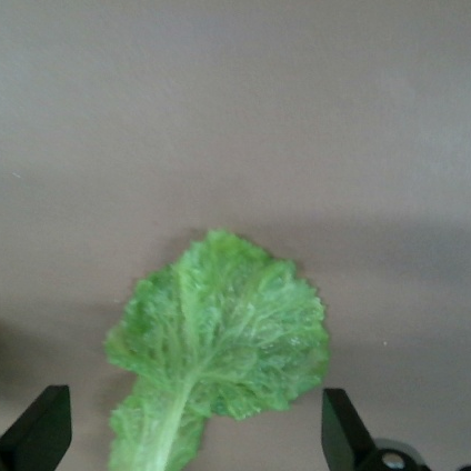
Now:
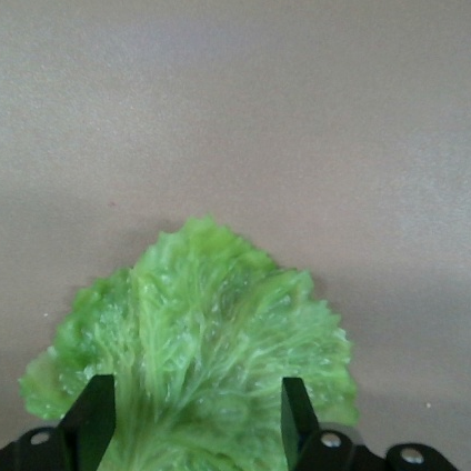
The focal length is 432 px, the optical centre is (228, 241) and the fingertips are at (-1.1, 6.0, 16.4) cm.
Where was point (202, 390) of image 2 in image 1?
[225, 344]
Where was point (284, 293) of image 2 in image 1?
[277, 276]
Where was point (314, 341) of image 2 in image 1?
[299, 307]
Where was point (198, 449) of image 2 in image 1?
[223, 381]
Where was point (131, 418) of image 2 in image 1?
[179, 364]
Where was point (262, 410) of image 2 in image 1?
[265, 354]
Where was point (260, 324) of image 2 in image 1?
[261, 298]
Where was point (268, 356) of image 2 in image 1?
[268, 318]
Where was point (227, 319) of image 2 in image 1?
[238, 296]
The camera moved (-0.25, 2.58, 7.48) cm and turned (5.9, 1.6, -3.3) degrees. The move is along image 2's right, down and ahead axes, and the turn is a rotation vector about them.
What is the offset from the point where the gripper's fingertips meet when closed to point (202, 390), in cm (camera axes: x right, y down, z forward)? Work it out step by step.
Match in image 1: (225, 344)
Lens distortion: small
Without the rotation = (225, 344) rotated by (-5.9, -1.6, 3.3) degrees = (205, 392)
Shift in x = 205 - 202 = 3 px, too small to triangulate
Depth ≈ 15.6 cm
Right of the camera = (x - centre x) * depth / focal length = (202 - 228) * 15.6 / 432 = -0.9 cm
Down from the camera = (y - centre y) * depth / focal length = (390 - 241) * 15.6 / 432 = 5.4 cm
From the fingertips = (right, down, depth) - fingertips = (-0.9, 5.4, 15.6) - (-1.1, 6.0, 16.4) = (0.2, -0.6, -0.8) cm
Would the fingertips close on that exact spot? yes
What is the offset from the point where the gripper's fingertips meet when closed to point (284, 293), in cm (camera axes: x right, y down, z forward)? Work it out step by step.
Match in image 1: (277, 276)
Lens distortion: small
Without the rotation = (277, 276) rotated by (-5.9, -1.6, 3.3) degrees = (262, 324)
Shift in y = 324 - 293 = 31 px
Pixels from centre = 324 - 241 = 83 px
Depth = (focal length * move down - pixels from centre * move ahead) / shift = (432 * 2.58 - 83 * 7.48) / 31 = (1114.56 - 620.84) / 31 = 493.72 / 31 = 15.9 cm
Right of the camera = (x - centre x) * depth / focal length = (284 - 228) * 15.9 / 432 = 2.1 cm
Down from the camera = (y - centre y) * depth / focal length = (293 - 241) * 15.9 / 432 = 1.9 cm
From the fingertips = (right, down, depth) - fingertips = (2.1, 1.9, 15.9) - (-1.1, 6.0, 16.4) = (3.2, -4.1, -0.5) cm
Would the fingertips close on that exact spot? no
